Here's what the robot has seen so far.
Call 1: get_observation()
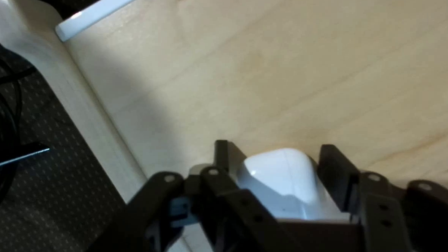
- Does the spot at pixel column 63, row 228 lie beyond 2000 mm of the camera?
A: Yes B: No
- B
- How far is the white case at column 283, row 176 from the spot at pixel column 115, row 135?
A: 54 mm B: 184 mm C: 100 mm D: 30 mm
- C
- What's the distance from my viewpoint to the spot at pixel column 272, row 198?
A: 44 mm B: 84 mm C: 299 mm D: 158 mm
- D
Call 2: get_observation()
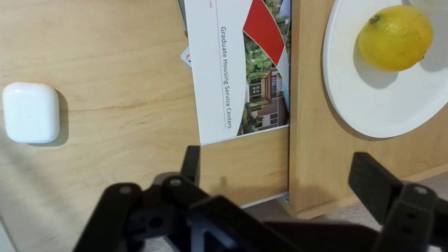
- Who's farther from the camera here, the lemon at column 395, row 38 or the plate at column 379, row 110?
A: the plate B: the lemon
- A
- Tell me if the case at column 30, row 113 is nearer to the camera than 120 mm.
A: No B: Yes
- A
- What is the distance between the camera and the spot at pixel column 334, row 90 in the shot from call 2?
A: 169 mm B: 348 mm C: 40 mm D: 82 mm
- B
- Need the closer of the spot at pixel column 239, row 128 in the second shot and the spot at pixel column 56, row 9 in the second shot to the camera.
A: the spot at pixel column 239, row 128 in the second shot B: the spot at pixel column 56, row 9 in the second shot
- B
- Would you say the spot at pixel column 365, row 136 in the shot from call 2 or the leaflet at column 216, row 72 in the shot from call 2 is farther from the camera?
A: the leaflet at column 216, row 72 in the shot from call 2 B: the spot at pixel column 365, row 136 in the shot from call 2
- B
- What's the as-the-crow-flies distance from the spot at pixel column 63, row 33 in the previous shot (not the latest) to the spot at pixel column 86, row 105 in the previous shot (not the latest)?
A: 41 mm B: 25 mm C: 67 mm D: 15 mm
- A
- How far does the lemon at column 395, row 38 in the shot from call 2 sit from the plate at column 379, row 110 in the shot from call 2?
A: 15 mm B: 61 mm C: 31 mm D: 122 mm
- D
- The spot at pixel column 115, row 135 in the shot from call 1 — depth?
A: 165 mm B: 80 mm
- A
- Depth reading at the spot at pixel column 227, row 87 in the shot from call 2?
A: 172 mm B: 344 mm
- B
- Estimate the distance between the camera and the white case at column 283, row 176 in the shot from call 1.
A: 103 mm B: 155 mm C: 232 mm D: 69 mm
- B
